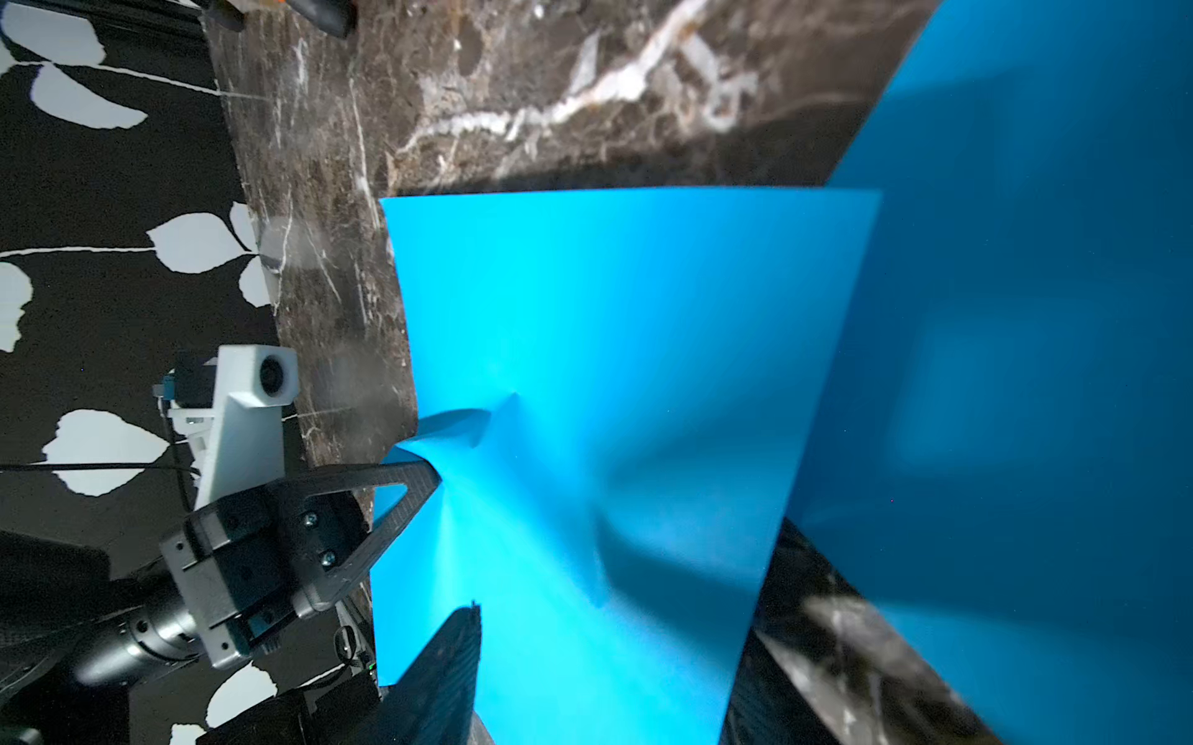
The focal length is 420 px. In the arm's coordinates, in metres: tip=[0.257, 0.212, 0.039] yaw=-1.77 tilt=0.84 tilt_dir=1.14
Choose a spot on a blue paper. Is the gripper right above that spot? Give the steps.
Blue paper: at (623, 327)
Going straight down, the gripper lands at: (656, 569)
Offset right in the image ≈ -0.017 m
Offset up in the image ≈ 0.057 m
Image right, in the arm's axes = (cos(yaw), sin(yaw)) = (cos(-1.77), sin(-1.77)) = (-0.198, -0.980)
Image up, in the arm's axes = (-sin(yaw), cos(yaw)) = (0.980, -0.198)
Move = offset right · image right + offset up · image up = -0.017 · (-0.198, -0.980) + 0.057 · (0.980, -0.198) = (0.059, 0.005) m
New position = tip + move = (0.257, 0.212) + (0.059, 0.005) = (0.316, 0.217) m
Length of the move = √(0.059² + 0.005²) = 0.059 m
Lined up (within 0.02 m)? 0.059 ≥ 0.02, so no
